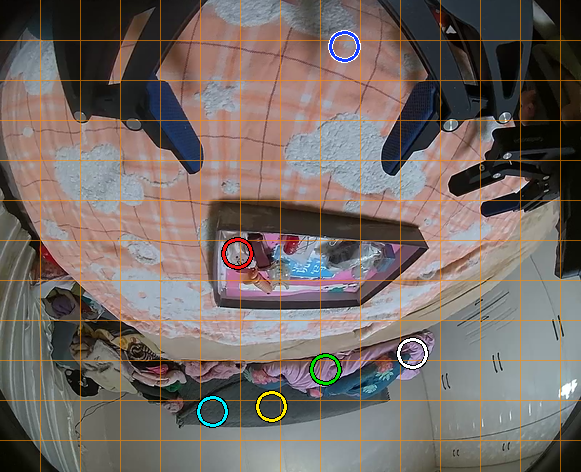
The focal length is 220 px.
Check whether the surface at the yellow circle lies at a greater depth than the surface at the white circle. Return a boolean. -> true
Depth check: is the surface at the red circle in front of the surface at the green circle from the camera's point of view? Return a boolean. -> true
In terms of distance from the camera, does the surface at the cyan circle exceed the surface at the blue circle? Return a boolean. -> true
